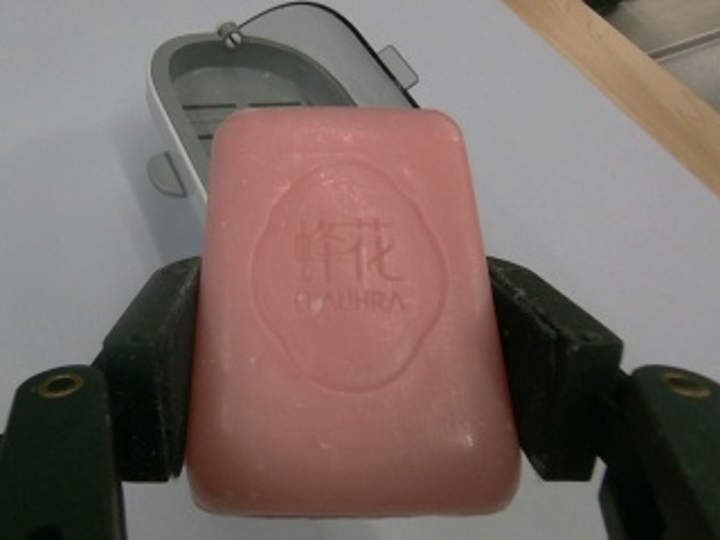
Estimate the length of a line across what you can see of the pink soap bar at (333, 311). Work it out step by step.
Real span ≈ 4.7 cm
Edge pixels: (199, 311), (491, 311)
Apparent span = 491 - 199 = 292 px
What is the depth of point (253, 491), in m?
0.067
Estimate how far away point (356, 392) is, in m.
0.071
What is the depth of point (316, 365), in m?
0.073
